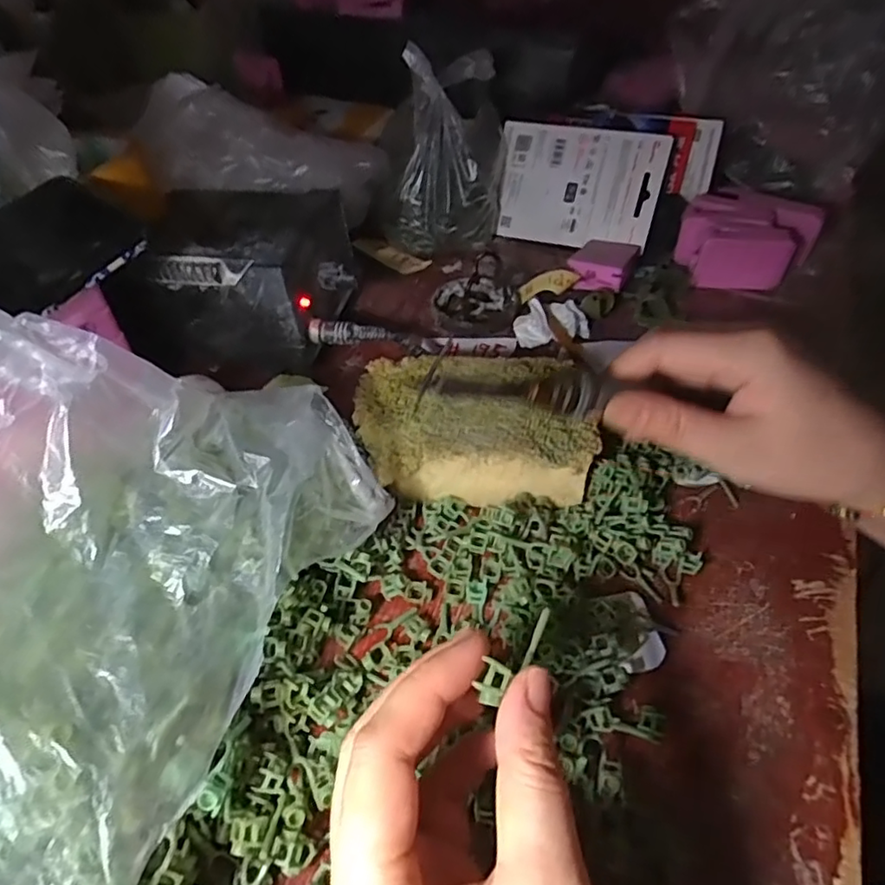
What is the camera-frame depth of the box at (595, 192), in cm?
55.1
